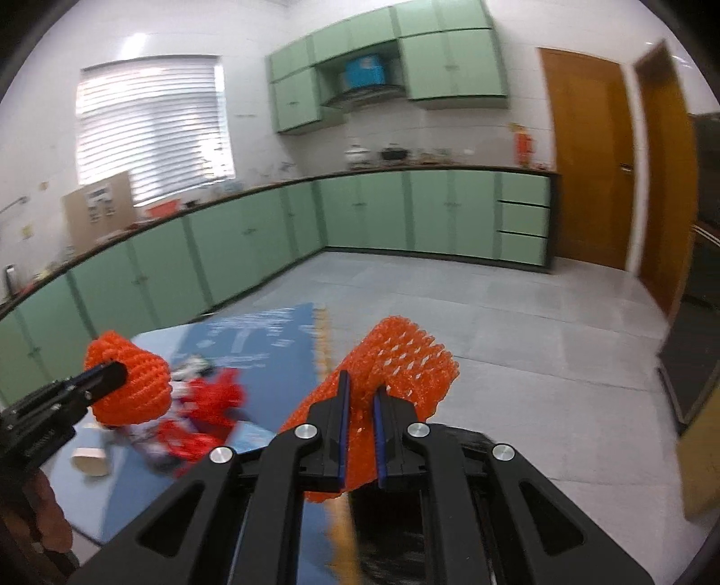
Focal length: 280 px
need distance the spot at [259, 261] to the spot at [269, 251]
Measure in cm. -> Just about 13.0 cm.
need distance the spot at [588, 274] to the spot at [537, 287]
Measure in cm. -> Just about 70.4 cm.
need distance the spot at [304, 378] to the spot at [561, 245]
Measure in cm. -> Just about 263.3 cm.
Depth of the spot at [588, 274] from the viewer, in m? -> 1.705 m.
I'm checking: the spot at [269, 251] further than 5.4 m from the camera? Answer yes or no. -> No.
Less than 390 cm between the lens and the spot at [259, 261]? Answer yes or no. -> Yes.
